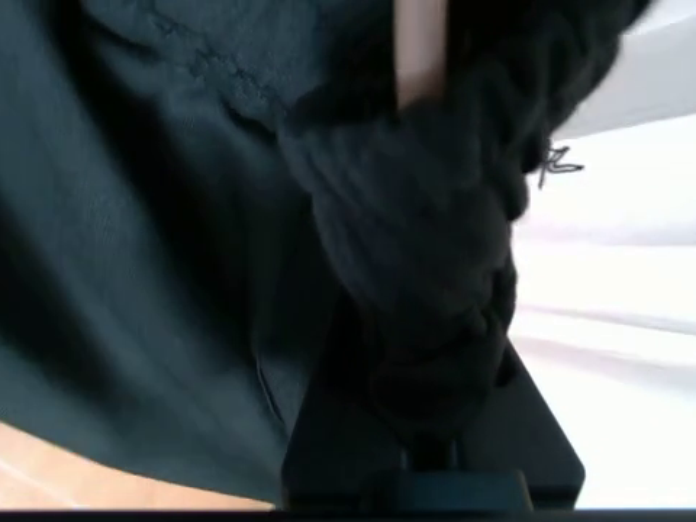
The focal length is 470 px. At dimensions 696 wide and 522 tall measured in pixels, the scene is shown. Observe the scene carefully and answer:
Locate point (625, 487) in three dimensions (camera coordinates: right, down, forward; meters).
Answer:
(0.513, 0.420, 0.835)

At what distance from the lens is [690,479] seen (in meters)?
0.797

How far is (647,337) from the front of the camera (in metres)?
0.643

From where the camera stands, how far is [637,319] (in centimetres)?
64.7

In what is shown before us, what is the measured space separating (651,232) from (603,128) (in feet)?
0.554

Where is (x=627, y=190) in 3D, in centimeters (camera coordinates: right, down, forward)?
(34.8, -8.8, 56.6)

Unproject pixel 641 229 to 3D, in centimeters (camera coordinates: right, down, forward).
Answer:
(38.6, -4.1, 59.6)

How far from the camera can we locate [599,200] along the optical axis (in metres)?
0.607

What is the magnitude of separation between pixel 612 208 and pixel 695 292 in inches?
6.26

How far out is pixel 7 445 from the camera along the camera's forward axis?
89.8 cm

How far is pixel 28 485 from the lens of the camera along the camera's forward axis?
0.916m

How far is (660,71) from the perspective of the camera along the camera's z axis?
0.437 m

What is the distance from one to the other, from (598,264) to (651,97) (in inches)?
10.11

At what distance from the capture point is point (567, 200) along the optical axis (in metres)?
0.648

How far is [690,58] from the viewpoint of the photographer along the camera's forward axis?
1.346 feet

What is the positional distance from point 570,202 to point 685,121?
0.204 metres
